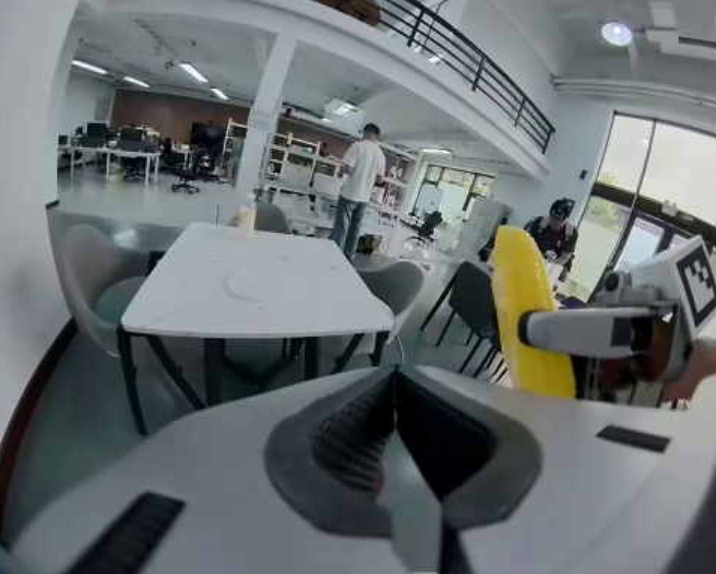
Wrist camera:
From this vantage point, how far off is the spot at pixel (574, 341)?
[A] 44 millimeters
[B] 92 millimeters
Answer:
[B]
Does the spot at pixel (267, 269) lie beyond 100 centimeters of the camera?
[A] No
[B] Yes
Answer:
[A]
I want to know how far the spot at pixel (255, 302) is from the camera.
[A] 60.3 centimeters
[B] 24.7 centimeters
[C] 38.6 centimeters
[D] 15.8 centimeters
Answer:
[A]
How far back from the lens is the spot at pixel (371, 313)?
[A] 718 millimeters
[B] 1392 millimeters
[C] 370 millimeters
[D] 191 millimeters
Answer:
[A]
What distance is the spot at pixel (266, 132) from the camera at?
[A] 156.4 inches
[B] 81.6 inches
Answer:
[B]
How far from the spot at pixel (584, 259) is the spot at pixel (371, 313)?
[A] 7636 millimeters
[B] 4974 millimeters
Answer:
[B]
